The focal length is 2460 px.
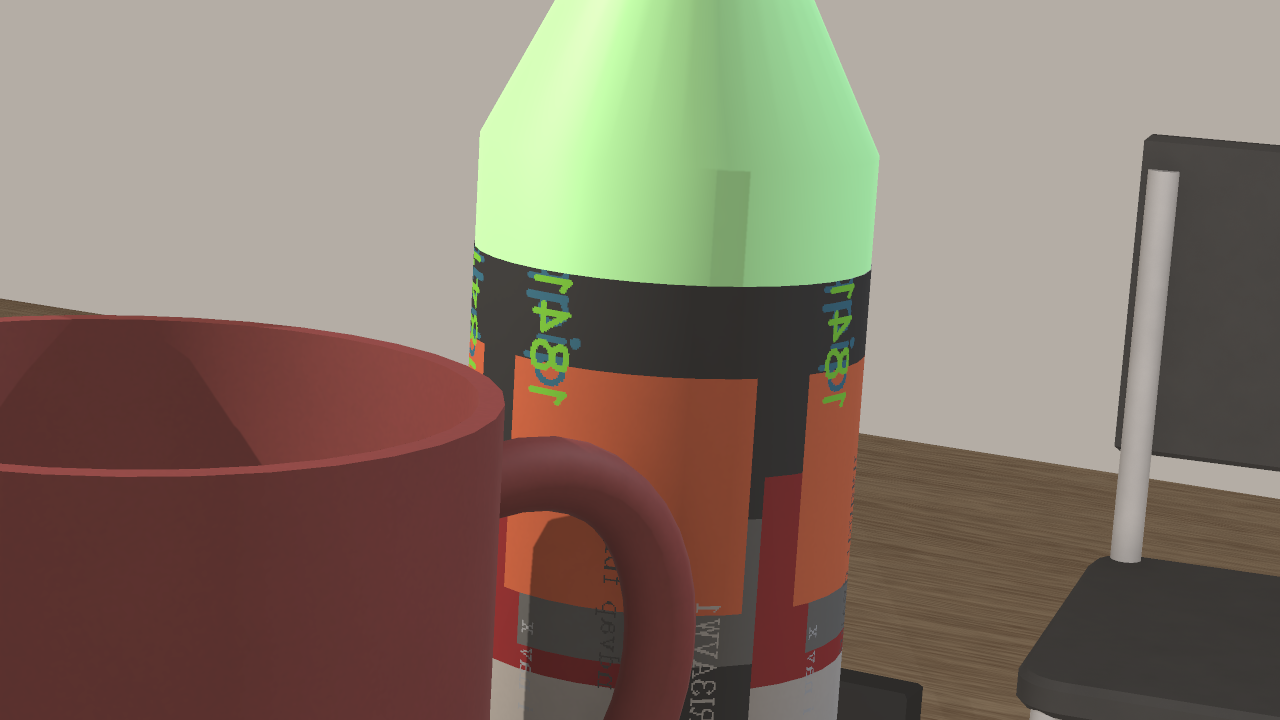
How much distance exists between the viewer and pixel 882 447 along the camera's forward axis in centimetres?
472.7

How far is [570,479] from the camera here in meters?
0.322

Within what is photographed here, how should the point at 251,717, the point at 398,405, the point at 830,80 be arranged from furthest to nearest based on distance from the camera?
the point at 830,80
the point at 398,405
the point at 251,717

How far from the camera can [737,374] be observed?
34.0 cm

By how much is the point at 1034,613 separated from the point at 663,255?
3428mm

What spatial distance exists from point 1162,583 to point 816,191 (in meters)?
1.914

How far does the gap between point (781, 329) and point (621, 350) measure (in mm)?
23

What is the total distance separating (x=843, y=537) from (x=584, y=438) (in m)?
0.045

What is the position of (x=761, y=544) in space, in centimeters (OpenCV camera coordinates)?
(1.7, 2.6, 34.7)

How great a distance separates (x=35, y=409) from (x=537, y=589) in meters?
0.074

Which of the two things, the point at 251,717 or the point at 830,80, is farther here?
the point at 830,80

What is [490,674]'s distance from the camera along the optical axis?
11.78 inches

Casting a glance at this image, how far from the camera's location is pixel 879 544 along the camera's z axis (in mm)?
4026

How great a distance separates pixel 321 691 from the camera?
26.4 cm

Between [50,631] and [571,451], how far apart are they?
0.089 meters

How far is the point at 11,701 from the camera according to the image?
25.4 cm

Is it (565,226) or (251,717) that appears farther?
(565,226)

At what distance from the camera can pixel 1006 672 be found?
11.157 ft

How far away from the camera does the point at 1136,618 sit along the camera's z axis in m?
2.078

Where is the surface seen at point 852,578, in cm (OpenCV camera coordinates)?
(33.0, 33.9, 381.9)

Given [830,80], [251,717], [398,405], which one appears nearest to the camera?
[251,717]

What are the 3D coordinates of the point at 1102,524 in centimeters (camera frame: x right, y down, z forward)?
(79.8, 28.4, 424.1)
